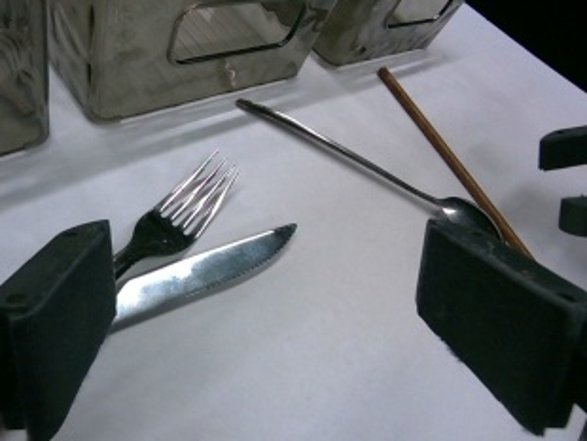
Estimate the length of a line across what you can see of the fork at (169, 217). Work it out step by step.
Real size ≈ 2.5 cm
Edges: (157, 203), (194, 243)
Apparent size = sqrt((194 - 157)^2 + (243 - 203)^2) = 54 px
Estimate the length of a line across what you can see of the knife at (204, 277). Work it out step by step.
Real size ≈ 1.6 cm
Edges: (196, 257), (210, 292)
Apparent size = sqrt((210 - 196)^2 + (292 - 257)^2) = 38 px
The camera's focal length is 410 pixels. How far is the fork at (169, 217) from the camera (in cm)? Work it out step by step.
Depth = focal length * real size / apparent size = 410 * 2.5 / 54 = 19.0 cm
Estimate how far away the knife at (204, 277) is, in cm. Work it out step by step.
Depth = focal length * real size / apparent size = 410 * 1.6 / 38 = 17.3 cm
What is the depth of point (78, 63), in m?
0.185
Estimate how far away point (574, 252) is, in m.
0.269
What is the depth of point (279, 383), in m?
0.158
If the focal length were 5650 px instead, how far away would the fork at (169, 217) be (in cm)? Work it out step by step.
Depth = focal length * real size / apparent size = 5650 * 2.5 / 54 = 261.6 cm
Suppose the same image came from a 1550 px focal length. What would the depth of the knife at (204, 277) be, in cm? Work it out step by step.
Depth = focal length * real size / apparent size = 1550 * 1.6 / 38 = 65.3 cm
